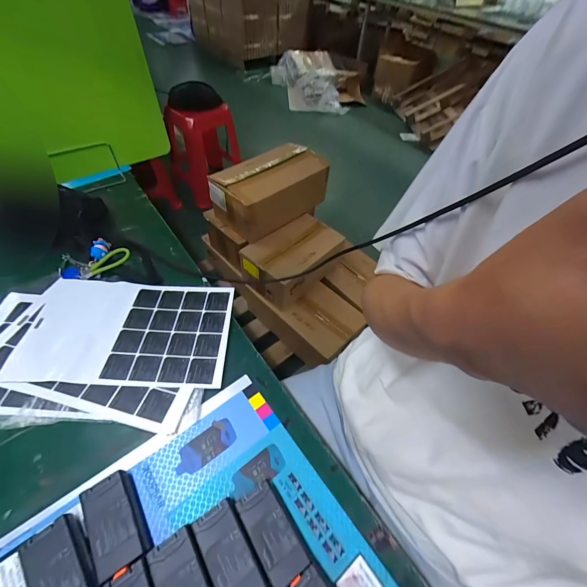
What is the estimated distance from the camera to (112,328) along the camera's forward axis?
46.6 cm

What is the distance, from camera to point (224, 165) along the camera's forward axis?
1.930 metres

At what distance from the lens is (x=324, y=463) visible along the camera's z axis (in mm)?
373

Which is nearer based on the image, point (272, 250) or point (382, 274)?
point (382, 274)

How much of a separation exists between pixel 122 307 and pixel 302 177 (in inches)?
29.78

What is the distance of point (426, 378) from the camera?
0.320 meters

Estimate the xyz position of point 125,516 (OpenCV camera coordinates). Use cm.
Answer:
(-17.7, 23.5, 30.9)

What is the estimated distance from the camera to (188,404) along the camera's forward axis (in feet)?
1.323

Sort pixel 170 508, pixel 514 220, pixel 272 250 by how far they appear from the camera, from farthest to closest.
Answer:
pixel 272 250
pixel 170 508
pixel 514 220

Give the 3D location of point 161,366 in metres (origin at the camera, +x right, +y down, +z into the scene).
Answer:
(-0.194, 0.108, 0.433)

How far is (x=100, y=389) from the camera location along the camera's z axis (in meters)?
0.404

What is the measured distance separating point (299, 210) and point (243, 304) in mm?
448

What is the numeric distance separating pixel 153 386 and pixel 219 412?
0.101 meters

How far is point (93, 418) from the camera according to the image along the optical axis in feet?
1.258

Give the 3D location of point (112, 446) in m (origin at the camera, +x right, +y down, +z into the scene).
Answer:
(-0.226, 0.191, 0.367)

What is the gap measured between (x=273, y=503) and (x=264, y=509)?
11 mm

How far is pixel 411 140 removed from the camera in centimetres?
247.3

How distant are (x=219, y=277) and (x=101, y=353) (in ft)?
2.951

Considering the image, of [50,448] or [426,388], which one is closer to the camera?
[426,388]

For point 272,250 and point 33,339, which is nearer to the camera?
point 33,339

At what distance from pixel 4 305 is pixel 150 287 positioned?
21.8 cm

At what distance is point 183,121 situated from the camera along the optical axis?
4.901 ft

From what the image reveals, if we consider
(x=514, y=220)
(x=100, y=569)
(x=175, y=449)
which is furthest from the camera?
(x=175, y=449)
